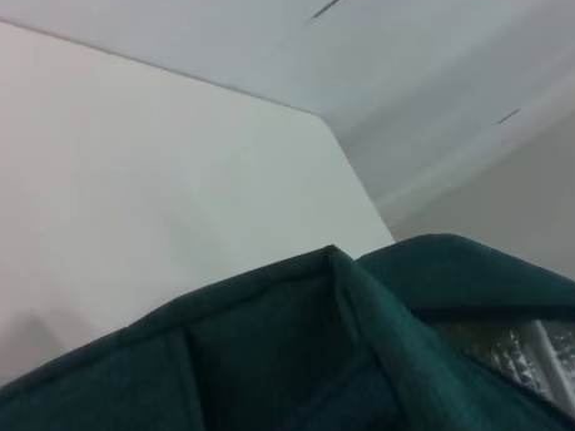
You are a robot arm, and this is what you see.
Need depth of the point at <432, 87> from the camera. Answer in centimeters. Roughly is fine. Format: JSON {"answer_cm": 92}
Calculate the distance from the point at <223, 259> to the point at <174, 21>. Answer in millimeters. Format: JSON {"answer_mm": 169}
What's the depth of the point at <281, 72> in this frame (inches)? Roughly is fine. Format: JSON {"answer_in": 27}
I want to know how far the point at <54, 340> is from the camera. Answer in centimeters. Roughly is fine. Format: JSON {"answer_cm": 35}
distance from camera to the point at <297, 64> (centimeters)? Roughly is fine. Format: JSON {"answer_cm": 70}
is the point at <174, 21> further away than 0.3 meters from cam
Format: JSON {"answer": true}
